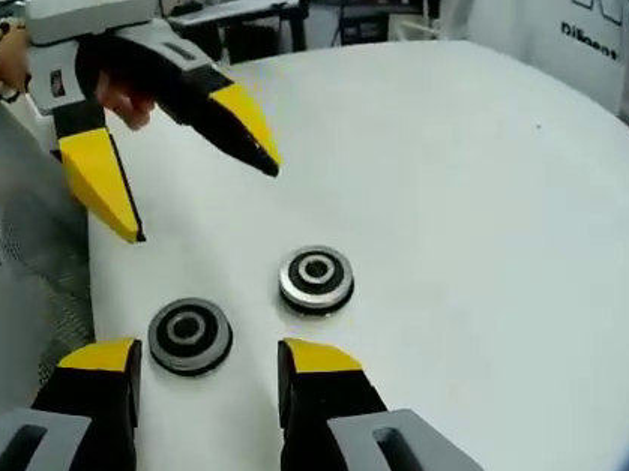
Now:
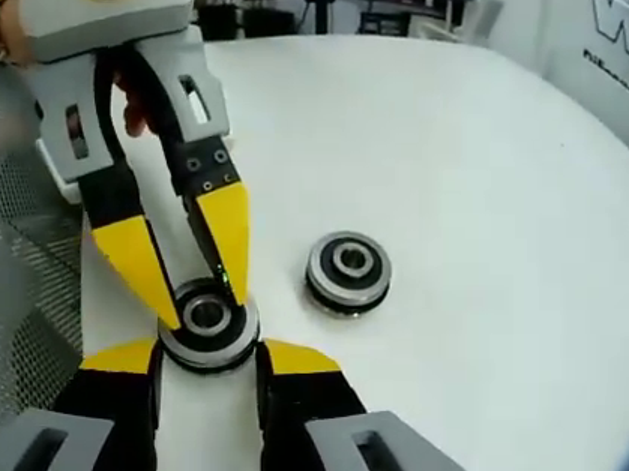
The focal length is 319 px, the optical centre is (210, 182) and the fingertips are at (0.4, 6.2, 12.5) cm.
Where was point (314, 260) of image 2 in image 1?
[283, 273]
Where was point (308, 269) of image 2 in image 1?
[278, 280]
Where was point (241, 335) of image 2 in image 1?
[214, 342]
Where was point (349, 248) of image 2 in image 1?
[312, 260]
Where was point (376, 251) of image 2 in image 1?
[338, 260]
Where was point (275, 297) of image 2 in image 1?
[250, 307]
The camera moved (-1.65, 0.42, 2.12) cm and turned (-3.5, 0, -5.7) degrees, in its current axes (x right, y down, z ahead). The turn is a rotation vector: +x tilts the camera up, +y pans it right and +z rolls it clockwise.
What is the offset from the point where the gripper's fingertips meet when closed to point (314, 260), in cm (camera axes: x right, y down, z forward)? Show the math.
In image 1: (283, 273)
Lens distortion: too large to triangulate
Depth ≈ 13.9 cm
Right of the camera ≈ 4.8 cm
Down from the camera ≈ 3.6 cm
Offset = (right, down, depth) - fingertips = (4.8, 3.6, 13.9) - (0.4, 6.2, 12.5) = (4.4, -2.6, 1.4) cm
Would closing now pinch that exact spot? no
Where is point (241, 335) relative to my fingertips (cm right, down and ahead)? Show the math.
In image 1: (214, 342)
Lens distortion: too large to triangulate
Depth ≈ 11.5 cm
Right of the camera ≈ 1.2 cm
Down from the camera ≈ 6.0 cm
Offset = (right, down, depth) - fingertips = (1.2, 6.0, 11.5) - (0.4, 6.2, 12.5) = (0.8, -0.2, -1.0) cm
Would closing now pinch that exact spot? yes
